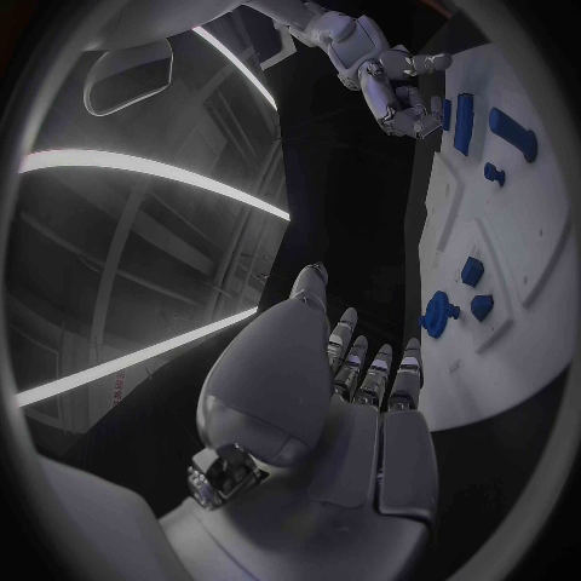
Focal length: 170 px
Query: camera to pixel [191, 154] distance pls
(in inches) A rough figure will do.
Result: approximately 67 in
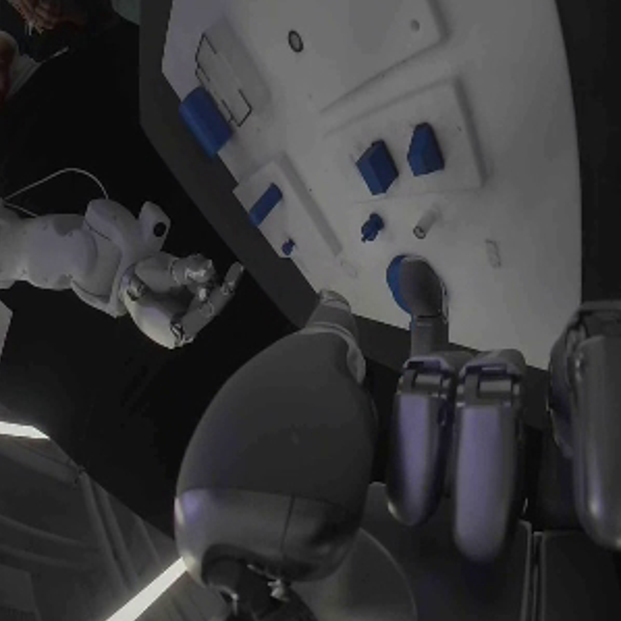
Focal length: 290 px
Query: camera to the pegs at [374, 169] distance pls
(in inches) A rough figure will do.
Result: approximately 6 in
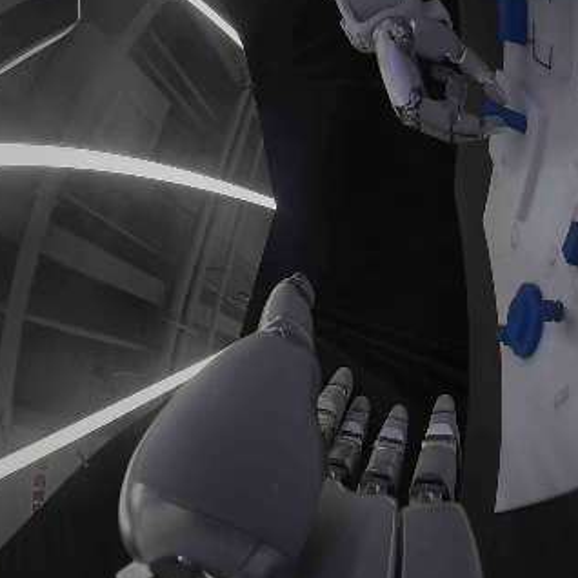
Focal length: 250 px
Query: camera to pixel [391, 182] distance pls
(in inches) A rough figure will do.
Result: approximately 52 in
